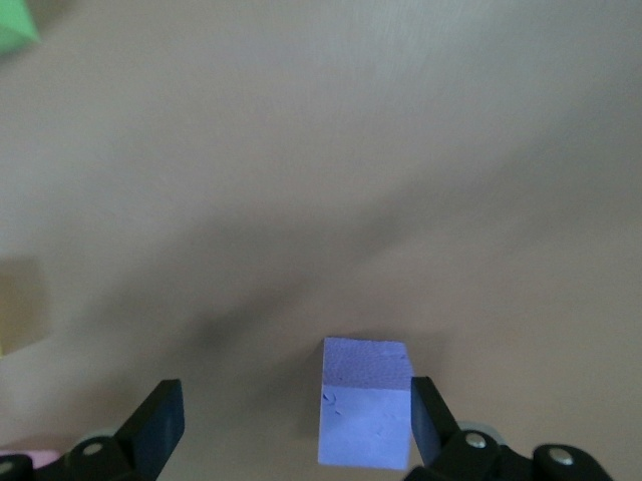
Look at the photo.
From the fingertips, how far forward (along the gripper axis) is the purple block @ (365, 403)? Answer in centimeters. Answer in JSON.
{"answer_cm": 6.1}
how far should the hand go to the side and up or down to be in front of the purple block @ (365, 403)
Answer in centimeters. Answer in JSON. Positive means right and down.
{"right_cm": 3.6, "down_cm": 4.3}
